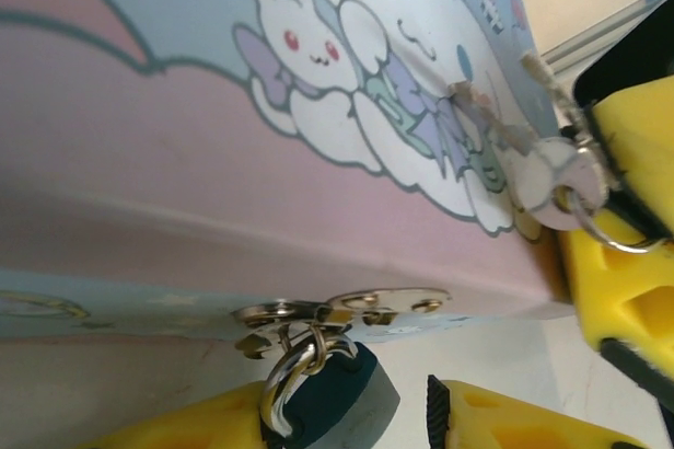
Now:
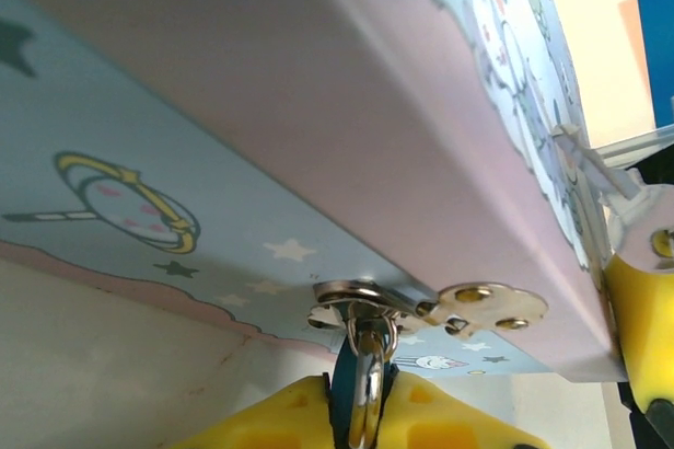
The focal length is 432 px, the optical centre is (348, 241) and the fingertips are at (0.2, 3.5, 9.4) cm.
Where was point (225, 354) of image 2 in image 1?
[203, 354]
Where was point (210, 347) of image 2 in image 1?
[186, 355]
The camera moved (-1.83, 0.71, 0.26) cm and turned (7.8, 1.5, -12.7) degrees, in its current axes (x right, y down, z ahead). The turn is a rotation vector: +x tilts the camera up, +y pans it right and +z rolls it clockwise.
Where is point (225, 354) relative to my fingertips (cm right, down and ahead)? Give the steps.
Same point in image 1: (203, 354)
Lens distortion: small
With the camera's turn undone = (203, 354) rotated by (-7.8, -1.5, 12.7) degrees = (155, 382)
Parallax in x = 155 - 225 = -70 px
Pixels from centre = 155 - 348 = -193 px
Depth = (focal length * move right - pixels from centre * move ahead) / parallax = (432 * (-1.83) - (-193) * 0.26) / (-70) = (-790.56 - (-50.18)) / (-70) = -740.38 / (-70) = 10.6 cm
Right of the camera = (x - centre x) * depth / focal length = (225 - 348) * 10.6 / 432 = -3.0 cm
Down from the camera = (y - centre y) * depth / focal length = (354 - 241) * 10.6 / 432 = 2.8 cm
From the fingertips = (right, down, depth) - fingertips = (-3.0, 2.8, 10.6) - (0.2, 3.5, 9.4) = (-3.2, -0.7, 1.2) cm
Would the fingertips close on that exact spot? maybe
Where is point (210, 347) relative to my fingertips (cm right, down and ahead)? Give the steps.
Same point in image 1: (186, 355)
Lens distortion: small
With the camera's turn undone = (186, 355) rotated by (-7.8, -1.5, 12.7) degrees = (137, 379)
Parallax in x = 137 - 210 = -73 px
Pixels from centre = 137 - 348 = -211 px
Depth = (focal length * move right - pixels from centre * move ahead) / parallax = (432 * (-1.83) - (-211) * 0.26) / (-73) = (-790.56 - (-54.86)) / (-73) = -735.7 / (-73) = 10.1 cm
Right of the camera = (x - centre x) * depth / focal length = (210 - 348) * 10.1 / 432 = -3.2 cm
Down from the camera = (y - centre y) * depth / focal length = (347 - 241) * 10.1 / 432 = 2.5 cm
From the fingertips = (right, down, depth) - fingertips = (-3.2, 2.5, 10.1) - (0.2, 3.5, 9.4) = (-3.4, -1.0, 0.7) cm
Would the fingertips close on that exact spot? maybe
